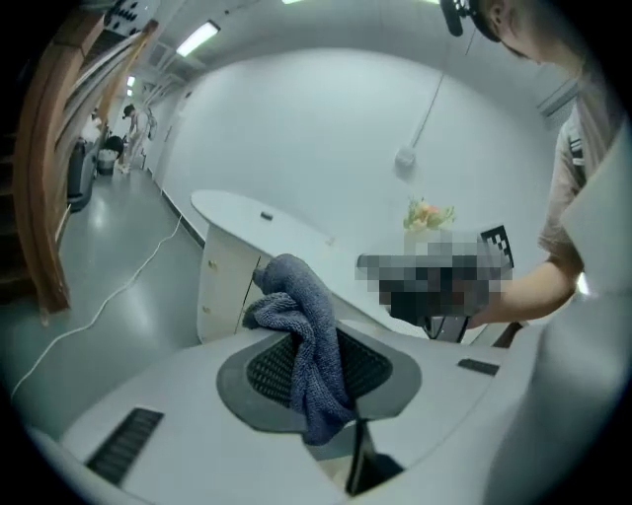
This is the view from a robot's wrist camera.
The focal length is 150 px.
Does the gap between the lens and point (349,351) exceed 20 cm?

no

Does the gap between the lens and point (235,182) exceed 50 cm?

yes

Does the gap between the lens and point (217,154) exceed 50 cm?

yes

Does the gap between the lens and point (230,164) exceed 200 cm?

no

